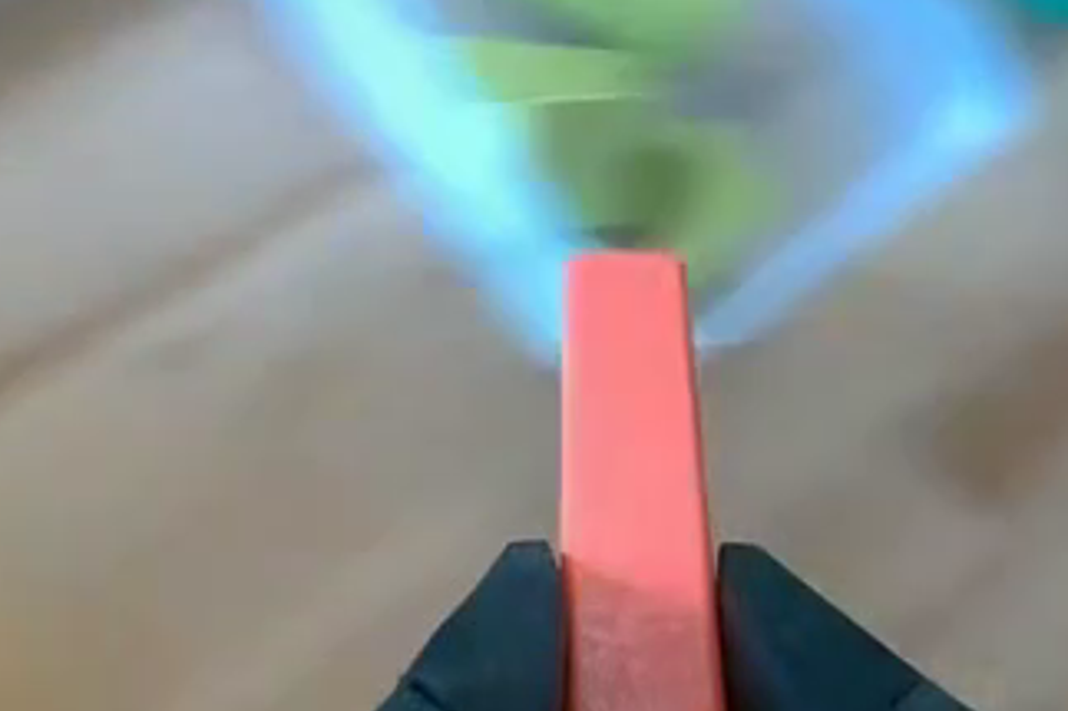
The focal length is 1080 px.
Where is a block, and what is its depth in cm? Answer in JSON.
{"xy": [636, 534], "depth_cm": 9.7}
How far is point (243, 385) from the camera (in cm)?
26.2
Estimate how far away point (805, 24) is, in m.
0.30
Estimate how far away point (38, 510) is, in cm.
24.2
